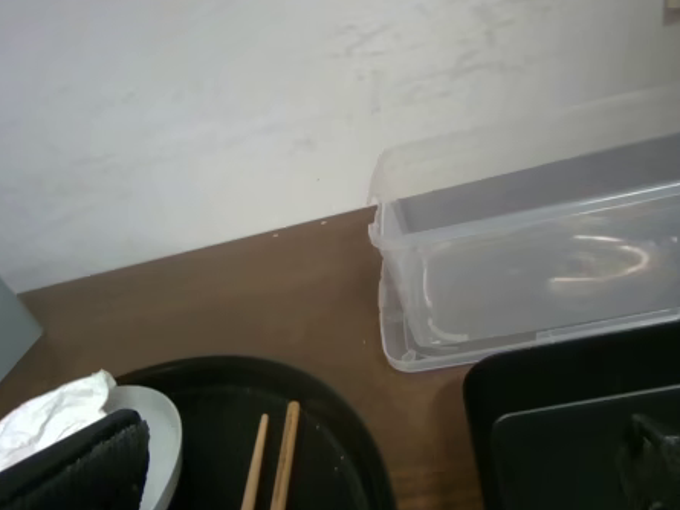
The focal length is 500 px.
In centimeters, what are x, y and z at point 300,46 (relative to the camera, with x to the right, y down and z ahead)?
(-4.2, -22.6, 54.2)

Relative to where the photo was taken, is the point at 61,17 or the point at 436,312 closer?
the point at 436,312

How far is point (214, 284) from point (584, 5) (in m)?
0.501

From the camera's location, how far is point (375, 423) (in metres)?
0.320

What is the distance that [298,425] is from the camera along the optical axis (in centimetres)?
33.0

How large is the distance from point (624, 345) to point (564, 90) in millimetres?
386

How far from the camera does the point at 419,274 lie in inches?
12.52

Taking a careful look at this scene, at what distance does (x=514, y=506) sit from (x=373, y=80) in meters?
0.453

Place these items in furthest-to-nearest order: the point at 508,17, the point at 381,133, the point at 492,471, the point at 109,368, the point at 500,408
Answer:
the point at 381,133 > the point at 508,17 > the point at 109,368 > the point at 500,408 > the point at 492,471

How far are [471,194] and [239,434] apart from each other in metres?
0.295

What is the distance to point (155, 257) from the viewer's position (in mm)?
678

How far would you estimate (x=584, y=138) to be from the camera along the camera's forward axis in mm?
438

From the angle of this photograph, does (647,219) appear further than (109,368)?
No

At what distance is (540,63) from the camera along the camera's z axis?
53.6 cm

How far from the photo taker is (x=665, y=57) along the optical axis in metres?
0.525

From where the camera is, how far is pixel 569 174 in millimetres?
458

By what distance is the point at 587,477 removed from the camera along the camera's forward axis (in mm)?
240

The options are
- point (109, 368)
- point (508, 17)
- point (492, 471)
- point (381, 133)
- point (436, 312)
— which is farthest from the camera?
point (381, 133)

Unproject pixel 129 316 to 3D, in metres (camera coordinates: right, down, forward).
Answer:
(-0.228, 0.068, 0.558)

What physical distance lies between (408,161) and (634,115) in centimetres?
20.8

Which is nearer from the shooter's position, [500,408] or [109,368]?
[500,408]

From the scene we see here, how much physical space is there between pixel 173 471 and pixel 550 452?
21.8 centimetres

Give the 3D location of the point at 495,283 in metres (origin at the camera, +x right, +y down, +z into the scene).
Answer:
(0.103, 0.019, 0.320)
